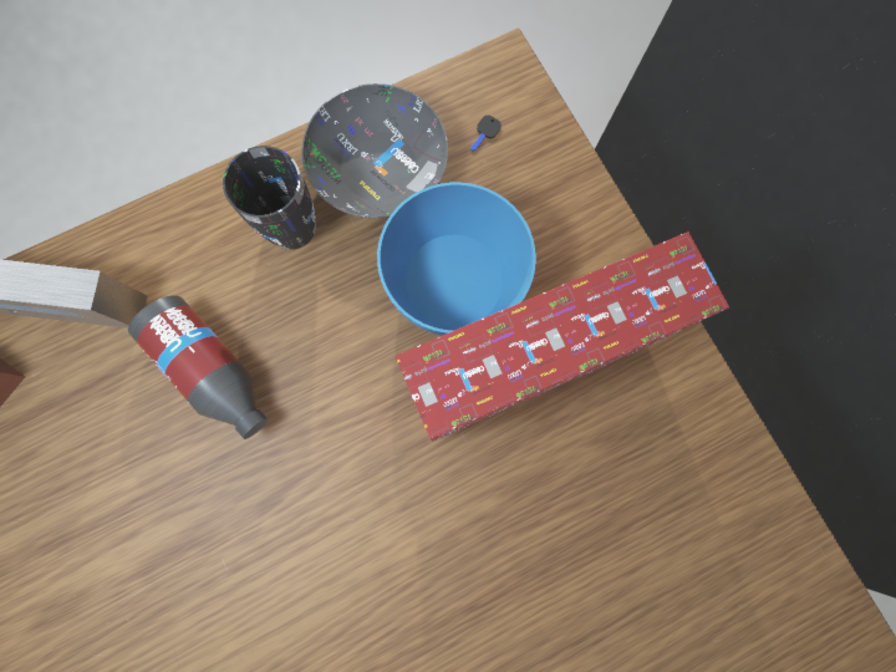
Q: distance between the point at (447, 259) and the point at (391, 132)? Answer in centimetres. 17 centimetres
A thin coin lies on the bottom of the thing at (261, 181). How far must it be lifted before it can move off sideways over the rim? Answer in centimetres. 11 centimetres
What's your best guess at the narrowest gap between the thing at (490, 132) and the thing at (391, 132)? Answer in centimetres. 5 centimetres
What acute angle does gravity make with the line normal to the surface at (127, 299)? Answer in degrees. 90 deg
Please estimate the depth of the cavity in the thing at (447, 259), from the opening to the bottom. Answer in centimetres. 8 centimetres
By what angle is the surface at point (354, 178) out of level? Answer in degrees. 0 deg
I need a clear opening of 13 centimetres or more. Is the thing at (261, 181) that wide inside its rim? no
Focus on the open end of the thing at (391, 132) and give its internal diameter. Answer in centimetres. 16 centimetres
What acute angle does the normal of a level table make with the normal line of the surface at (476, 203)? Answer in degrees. 80 deg
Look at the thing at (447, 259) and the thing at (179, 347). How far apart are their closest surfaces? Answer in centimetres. 16 centimetres
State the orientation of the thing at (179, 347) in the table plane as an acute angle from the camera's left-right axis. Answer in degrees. 46 deg
